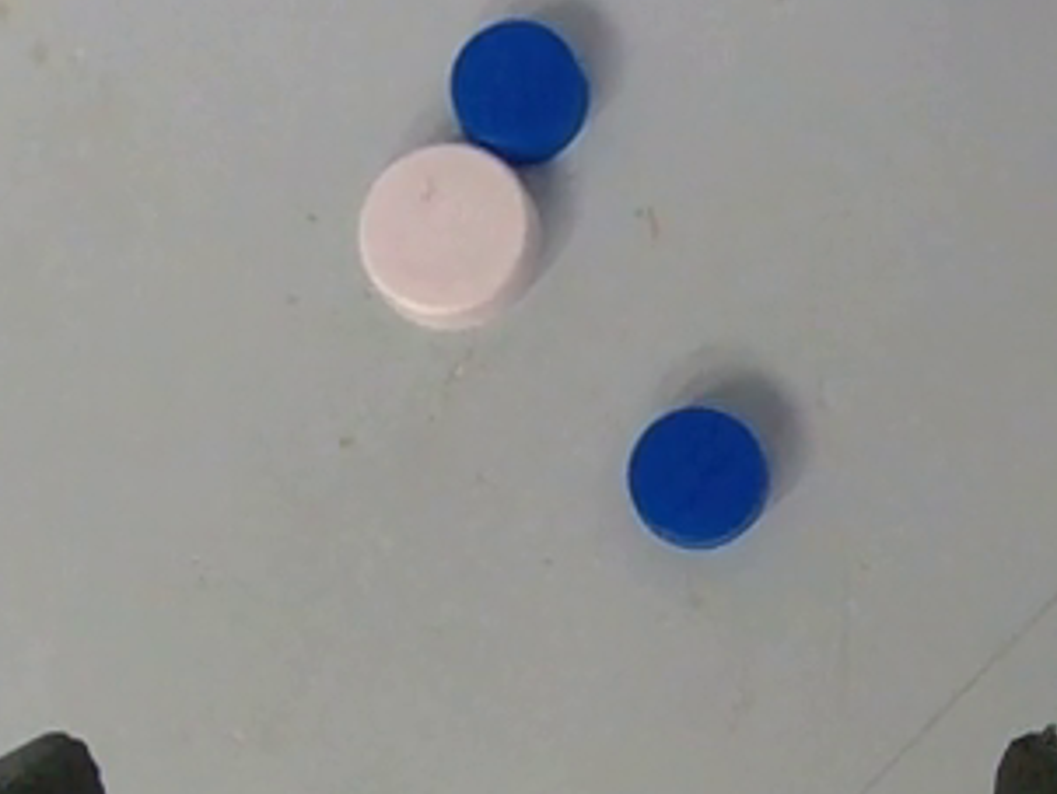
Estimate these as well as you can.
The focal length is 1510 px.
(1) Treated as a south-up map, would the white cap near (446, 215) lie to the south of the blue cap near (519, 75)?
A: no B: yes
Solution: A
(2) Turn the image upside down: which of the blue cap near (519, 75) or the white cap near (446, 215) would now appear higher?
A: the white cap B: the blue cap
Solution: A
